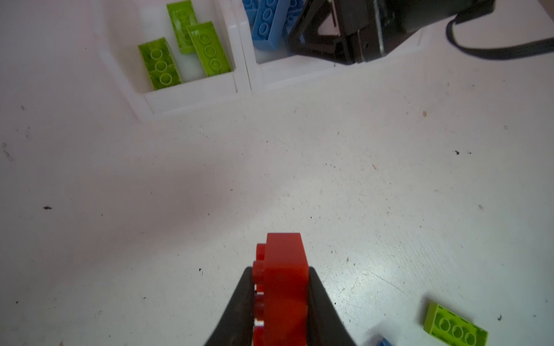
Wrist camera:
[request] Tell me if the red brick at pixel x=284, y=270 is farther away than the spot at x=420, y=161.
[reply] Nope.
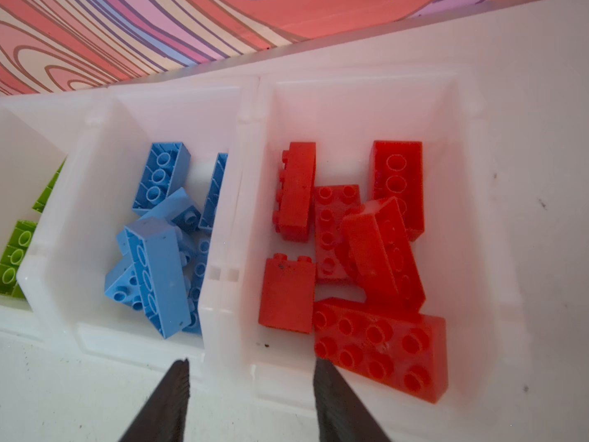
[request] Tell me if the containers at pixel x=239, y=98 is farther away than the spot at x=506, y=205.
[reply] Nope.
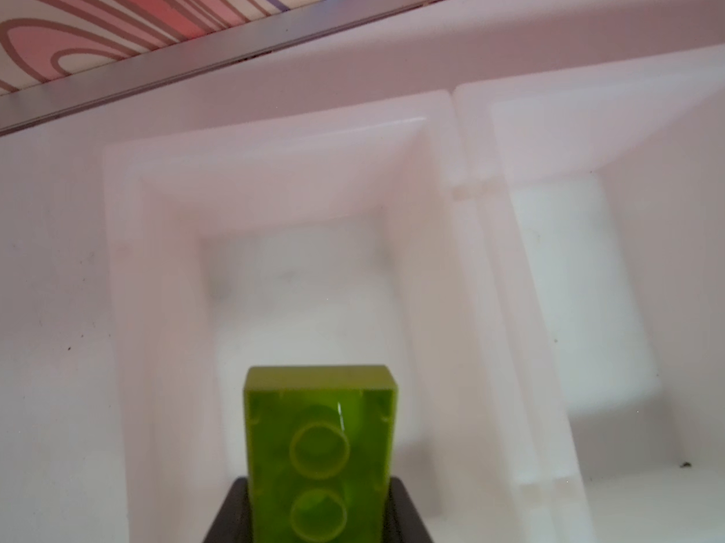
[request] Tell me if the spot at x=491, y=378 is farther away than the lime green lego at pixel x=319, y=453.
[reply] Yep.
